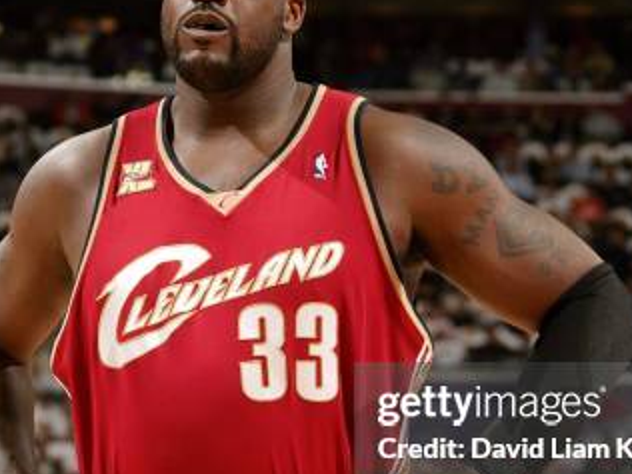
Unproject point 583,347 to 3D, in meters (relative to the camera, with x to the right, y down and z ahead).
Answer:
(0.47, 0.19, 3.38)

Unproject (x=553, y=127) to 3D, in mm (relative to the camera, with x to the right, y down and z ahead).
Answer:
(2917, -1353, 23561)

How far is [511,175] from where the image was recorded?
21.3 metres

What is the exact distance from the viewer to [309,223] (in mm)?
3373

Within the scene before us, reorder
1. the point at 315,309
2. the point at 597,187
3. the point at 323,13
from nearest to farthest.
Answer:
the point at 315,309 → the point at 597,187 → the point at 323,13

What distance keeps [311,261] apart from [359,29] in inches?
992

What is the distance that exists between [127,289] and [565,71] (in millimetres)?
22792

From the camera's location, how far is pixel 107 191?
11.6ft

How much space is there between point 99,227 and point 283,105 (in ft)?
1.37

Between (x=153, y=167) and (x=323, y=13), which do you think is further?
(x=323, y=13)

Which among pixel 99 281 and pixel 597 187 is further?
pixel 597 187

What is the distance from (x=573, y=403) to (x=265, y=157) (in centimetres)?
72

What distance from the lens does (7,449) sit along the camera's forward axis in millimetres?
3639

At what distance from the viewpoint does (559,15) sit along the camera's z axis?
28.5 m

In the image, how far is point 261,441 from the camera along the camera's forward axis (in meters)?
3.27

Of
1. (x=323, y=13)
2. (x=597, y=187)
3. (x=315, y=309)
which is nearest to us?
(x=315, y=309)

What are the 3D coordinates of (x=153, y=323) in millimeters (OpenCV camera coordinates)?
(-290, 153, 3364)

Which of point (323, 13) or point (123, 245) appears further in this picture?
point (323, 13)

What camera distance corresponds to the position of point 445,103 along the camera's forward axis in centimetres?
2443

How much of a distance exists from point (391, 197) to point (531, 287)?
304 mm

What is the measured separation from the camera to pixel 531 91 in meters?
24.9

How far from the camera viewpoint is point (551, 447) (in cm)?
337

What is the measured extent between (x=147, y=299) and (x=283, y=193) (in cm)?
31
